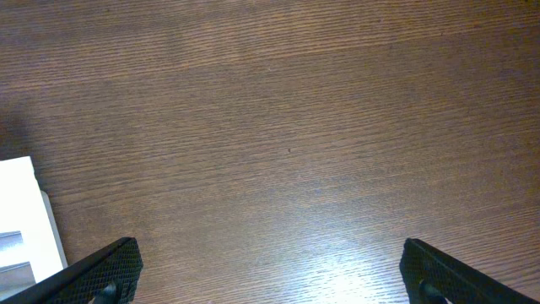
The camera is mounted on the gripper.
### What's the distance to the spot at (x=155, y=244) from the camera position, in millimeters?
240

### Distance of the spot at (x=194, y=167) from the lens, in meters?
0.242

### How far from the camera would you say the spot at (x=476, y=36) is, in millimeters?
274

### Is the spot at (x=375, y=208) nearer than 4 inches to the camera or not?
no

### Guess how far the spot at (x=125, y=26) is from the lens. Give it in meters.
0.230

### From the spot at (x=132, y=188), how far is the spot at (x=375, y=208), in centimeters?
22.5

